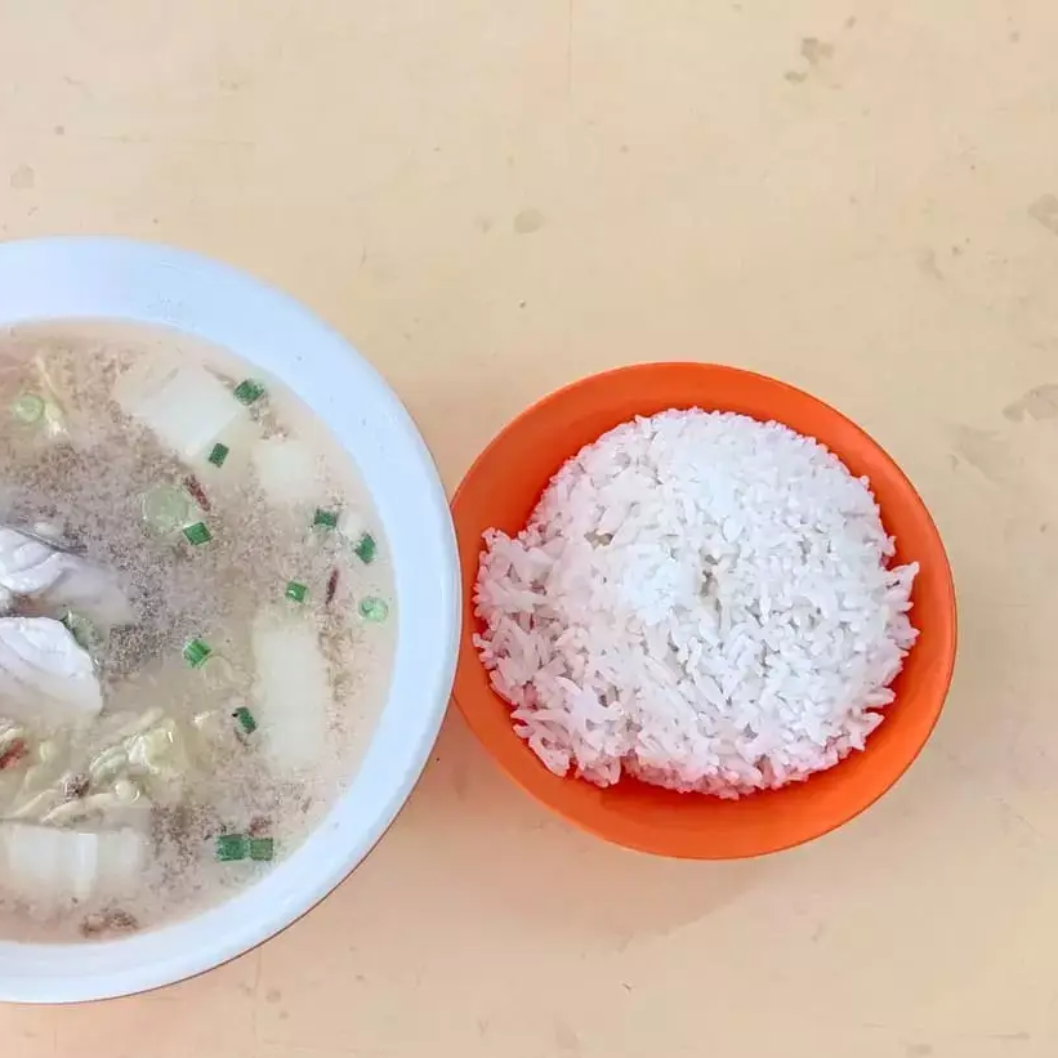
**Question:** camera to the orange bowl @ column 638, row 799 distance pls
**Answer:** It's 51.9 cm away.

**Question:** Any idea how far the bowl of white rice @ column 697, row 610 is from the orange bowl @ column 638, row 799?
**Answer:** I'd say 5.1 cm.

**Question:** What's the distance between the spot at column 512, row 170 and the spot at column 563, row 523?
**Answer:** roughly 10.9 cm

**Question:** Estimate the camera's range to the bowl of white rice @ column 697, row 610.
**Answer:** Close to 51.5 cm.

**Question:** How far is the spot at column 512, row 170 from me, looking through this camera?
**Answer:** About 57.0 cm from the camera.

**Question:** Give me the range from the camera to the spot at column 952, row 202.
**Answer:** Approximately 56.6 cm.

